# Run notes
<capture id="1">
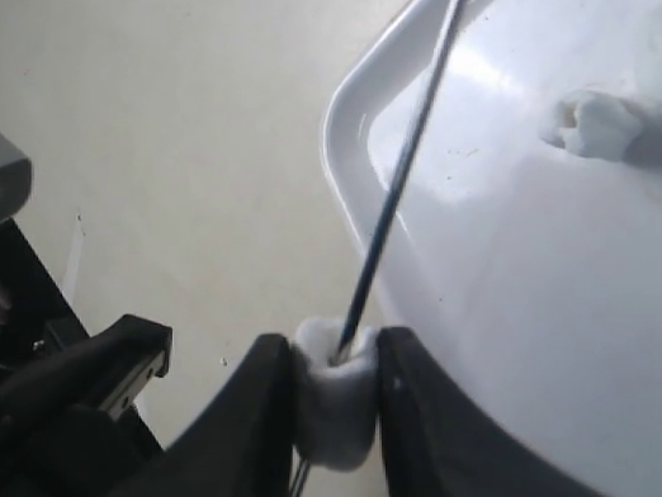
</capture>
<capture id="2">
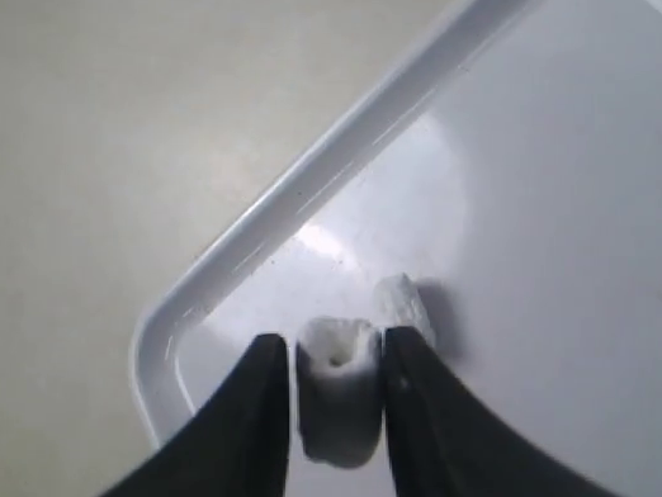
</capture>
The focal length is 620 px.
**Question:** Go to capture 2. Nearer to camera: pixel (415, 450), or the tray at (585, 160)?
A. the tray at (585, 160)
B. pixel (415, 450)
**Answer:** B

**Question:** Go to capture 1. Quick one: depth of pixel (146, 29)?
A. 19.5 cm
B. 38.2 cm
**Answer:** B

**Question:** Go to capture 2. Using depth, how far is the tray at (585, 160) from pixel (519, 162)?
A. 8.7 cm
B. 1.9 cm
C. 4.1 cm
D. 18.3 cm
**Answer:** B

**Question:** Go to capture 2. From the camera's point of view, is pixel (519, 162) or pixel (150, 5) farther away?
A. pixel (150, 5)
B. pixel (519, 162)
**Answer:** A

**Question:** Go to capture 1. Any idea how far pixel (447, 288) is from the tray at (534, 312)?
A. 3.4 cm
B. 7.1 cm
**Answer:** A

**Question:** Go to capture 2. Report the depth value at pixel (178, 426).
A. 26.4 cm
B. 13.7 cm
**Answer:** A

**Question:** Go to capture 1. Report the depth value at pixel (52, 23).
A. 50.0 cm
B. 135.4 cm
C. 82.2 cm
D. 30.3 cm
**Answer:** A

